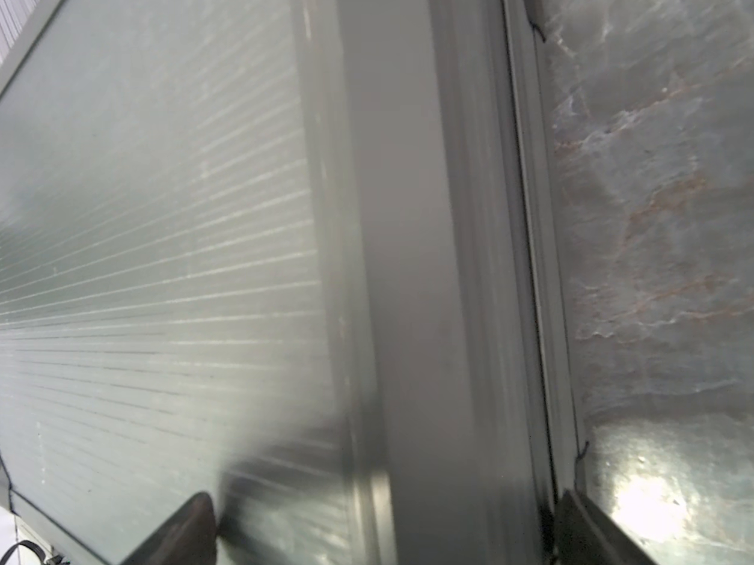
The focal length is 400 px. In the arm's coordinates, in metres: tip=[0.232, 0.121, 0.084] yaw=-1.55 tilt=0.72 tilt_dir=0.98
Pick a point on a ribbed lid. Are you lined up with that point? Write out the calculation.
Ribbed lid: pixel (153, 251)
Where the gripper would land if it went straight down: (386, 519)
Gap right in the picture ~ -0.056 m
Gap up in the picture ~ 0.058 m
Picture right, in the arm's axes = (cos(yaw), sin(yaw)) = (cos(-1.55), sin(-1.55)) = (0.021, -1.000)
Picture up, in the arm's axes = (-sin(yaw), cos(yaw)) = (1.000, 0.021)
Move = gap right * picture right + gap up * picture up = -0.056 * (0.021, -1.000) + 0.058 * (1.000, 0.021) = (0.057, 0.057) m
Goal = tip + move = (0.232, 0.121) + (0.057, 0.057) = (0.289, 0.178) m
Distance to move = sqrt(0.057**2 + 0.057**2) = 0.081 m
Lined up (within 0.02 m)? 0.081 >= 0.02, so no
